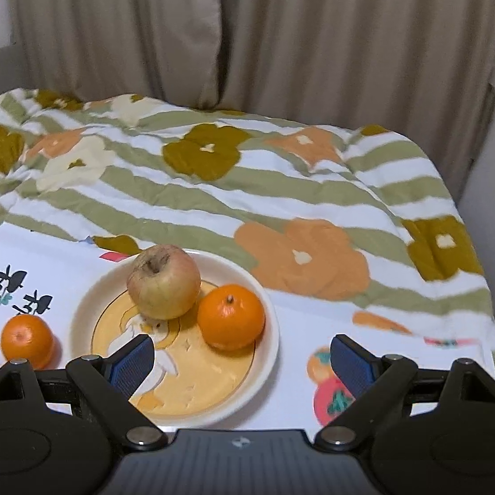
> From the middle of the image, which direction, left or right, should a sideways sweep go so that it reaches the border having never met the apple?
right
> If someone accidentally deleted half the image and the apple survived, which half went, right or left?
right
